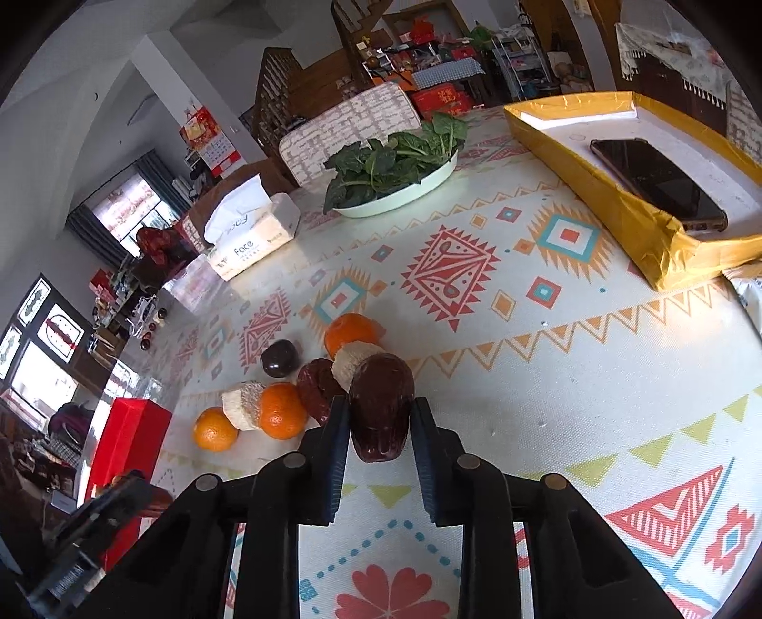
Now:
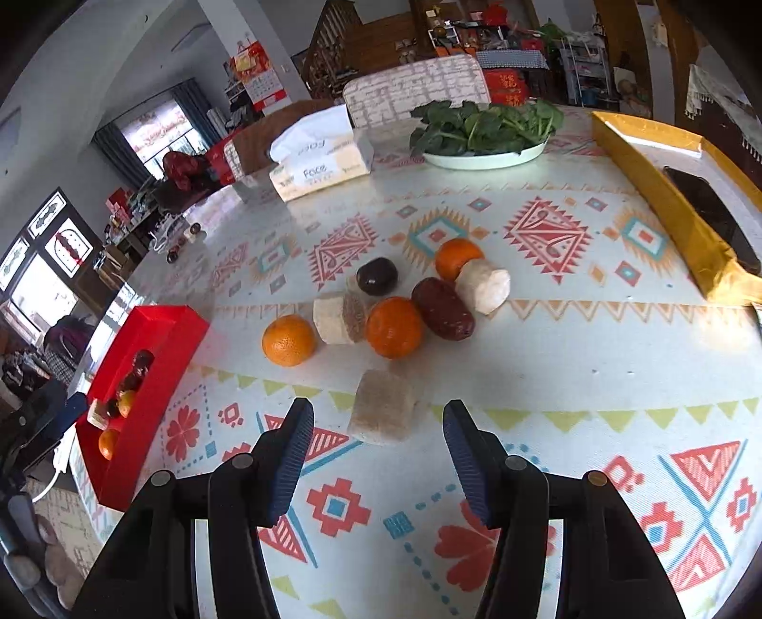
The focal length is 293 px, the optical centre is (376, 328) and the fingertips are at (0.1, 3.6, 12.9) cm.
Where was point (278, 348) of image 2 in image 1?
[206, 438]
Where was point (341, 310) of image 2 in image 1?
[241, 402]
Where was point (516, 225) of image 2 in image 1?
[414, 269]
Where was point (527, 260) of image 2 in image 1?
[421, 309]
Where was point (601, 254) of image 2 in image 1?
[510, 276]
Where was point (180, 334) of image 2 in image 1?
[147, 425]
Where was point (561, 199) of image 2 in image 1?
[468, 221]
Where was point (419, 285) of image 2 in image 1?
[305, 367]
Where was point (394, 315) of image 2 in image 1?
[276, 403]
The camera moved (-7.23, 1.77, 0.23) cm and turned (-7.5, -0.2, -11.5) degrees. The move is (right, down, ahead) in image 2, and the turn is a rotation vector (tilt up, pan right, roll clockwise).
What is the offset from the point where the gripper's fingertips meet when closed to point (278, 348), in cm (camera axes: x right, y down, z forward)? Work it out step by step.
Match in image 1: (206, 438)
Lens distortion: too large to triangulate
Estimated depth: about 18.0 cm
Right of the camera: about -6.3 cm
Down from the camera: about 1.3 cm
From the fingertips = (right, down, depth) - fingertips = (-6.3, 1.3, 18.0) - (0.1, 3.6, 12.9) = (-6.4, -2.3, 5.1) cm
Between the fingers? no
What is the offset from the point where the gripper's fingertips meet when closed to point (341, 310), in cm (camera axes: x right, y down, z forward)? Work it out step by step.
Match in image 1: (241, 402)
Lens distortion: too large to triangulate
Estimated depth: about 17.1 cm
Right of the camera = (x - centre x) * depth / focal length = (341 - 376) * 17.1 / 293 = -2.0 cm
Down from the camera = (y - centre y) * depth / focal length = (310 - 328) * 17.1 / 293 = -1.1 cm
From the fingertips = (right, down, depth) - fingertips = (-2.0, -1.1, 17.1) - (0.1, 3.6, 12.9) = (-2.1, -4.7, 4.2) cm
Between the fingers? no
